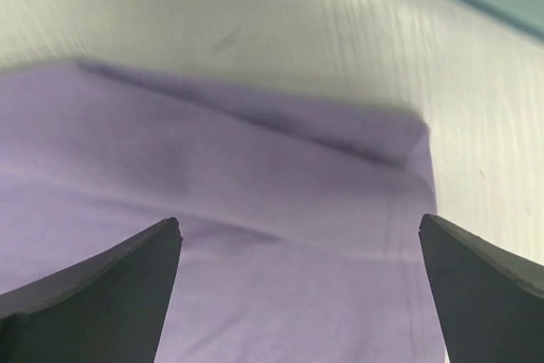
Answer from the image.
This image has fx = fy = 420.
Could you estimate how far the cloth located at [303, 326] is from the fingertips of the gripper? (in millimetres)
113
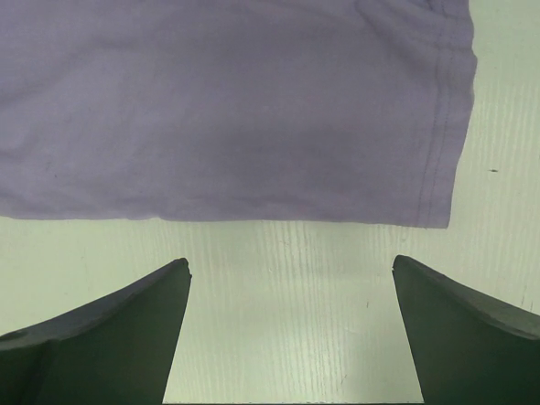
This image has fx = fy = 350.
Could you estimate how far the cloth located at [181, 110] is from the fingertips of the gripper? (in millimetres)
136
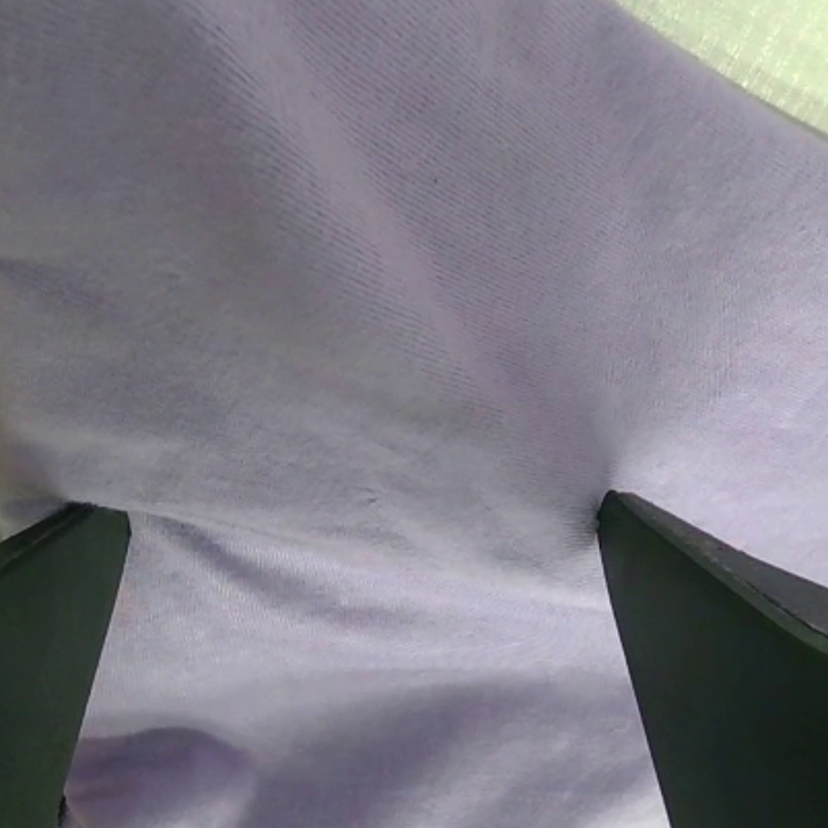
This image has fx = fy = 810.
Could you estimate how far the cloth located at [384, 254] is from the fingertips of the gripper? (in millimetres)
52
